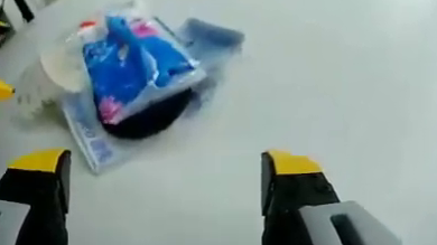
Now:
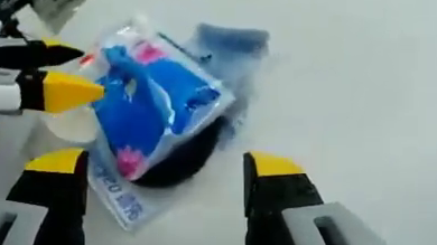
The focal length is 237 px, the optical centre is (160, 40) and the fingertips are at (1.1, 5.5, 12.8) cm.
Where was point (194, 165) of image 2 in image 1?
[161, 124]
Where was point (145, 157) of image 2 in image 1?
[124, 106]
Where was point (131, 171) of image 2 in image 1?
[110, 117]
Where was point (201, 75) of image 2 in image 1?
[183, 54]
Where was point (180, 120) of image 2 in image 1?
[162, 79]
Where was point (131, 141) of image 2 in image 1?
[115, 93]
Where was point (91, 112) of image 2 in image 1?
[83, 67]
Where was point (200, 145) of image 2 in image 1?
[171, 108]
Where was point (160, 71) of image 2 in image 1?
[151, 44]
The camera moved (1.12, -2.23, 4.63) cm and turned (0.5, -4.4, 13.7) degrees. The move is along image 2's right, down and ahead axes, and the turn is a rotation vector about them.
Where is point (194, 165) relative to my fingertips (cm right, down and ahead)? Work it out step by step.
Same point in image 1: (161, 124)
Lens distortion: too large to triangulate
Estimated depth ~ 16.2 cm
Right of the camera ~ 2.6 cm
Down from the camera ~ 9.5 cm
Offset = (right, down, depth) - fingertips = (2.6, 9.5, 16.2) - (1.1, 5.5, 12.8) = (1.5, 4.0, 3.4) cm
Is that point where the fingertips would close? no
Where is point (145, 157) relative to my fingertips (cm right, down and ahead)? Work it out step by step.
Same point in image 1: (124, 106)
Lens distortion: too large to triangulate
Estimated depth ~ 15.9 cm
Right of the camera ~ -1.1 cm
Down from the camera ~ 8.6 cm
Offset = (right, down, depth) - fingertips = (-1.1, 8.6, 15.9) - (1.1, 5.5, 12.8) = (-2.2, 3.1, 3.1) cm
Is that point where the fingertips would close? no
